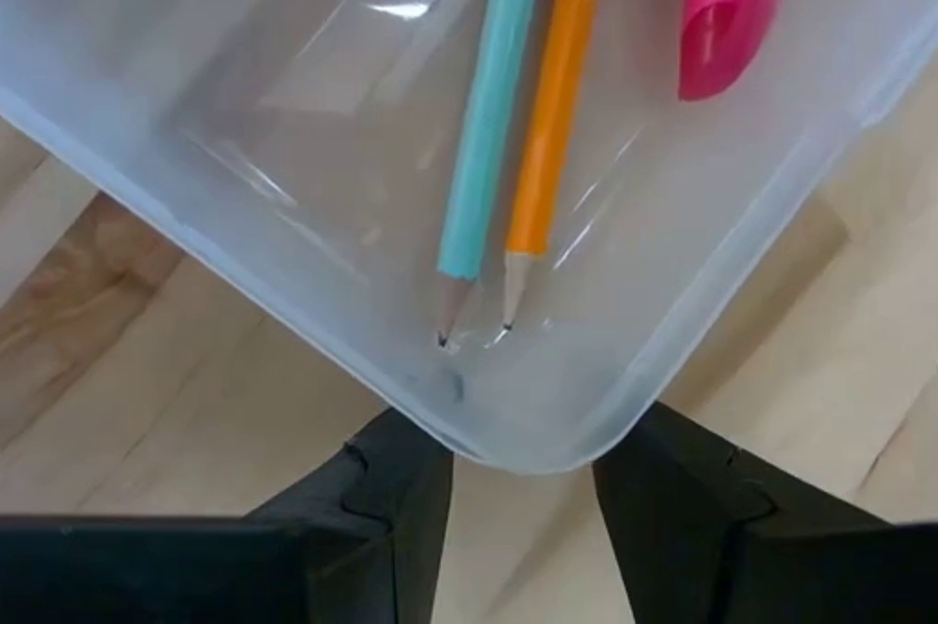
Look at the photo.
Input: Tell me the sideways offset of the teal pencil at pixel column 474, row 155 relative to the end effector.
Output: Left 1.0 cm
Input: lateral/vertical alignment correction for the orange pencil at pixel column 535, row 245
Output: Right 0.1 cm, then up 2.7 cm
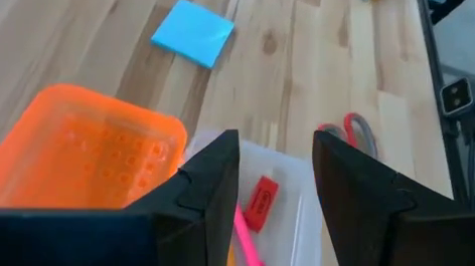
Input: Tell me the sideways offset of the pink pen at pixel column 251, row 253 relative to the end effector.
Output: Left 1.1 cm
